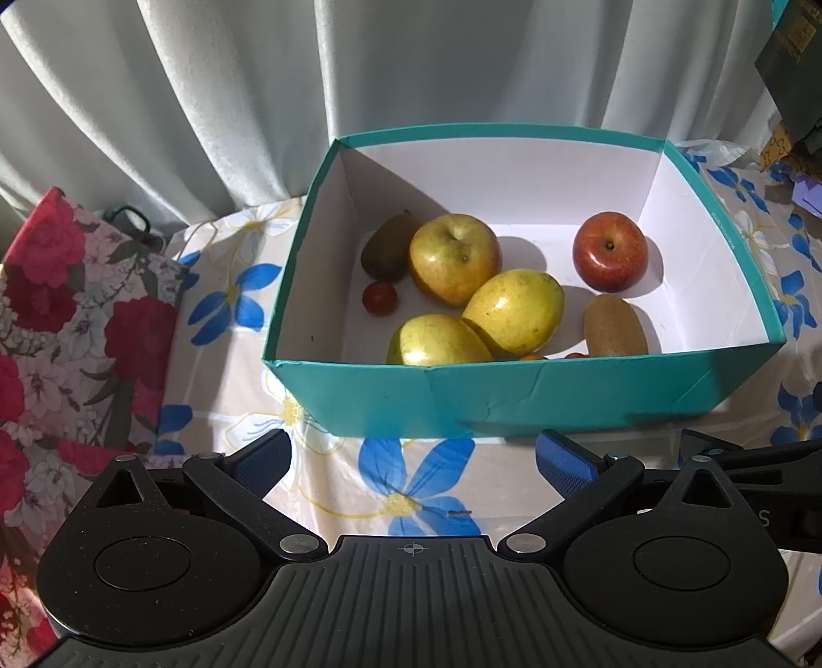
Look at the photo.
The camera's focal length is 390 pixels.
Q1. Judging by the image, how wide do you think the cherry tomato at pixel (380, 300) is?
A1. Roughly 2.9 cm.

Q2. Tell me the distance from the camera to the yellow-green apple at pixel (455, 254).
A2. Its depth is about 26.0 cm.

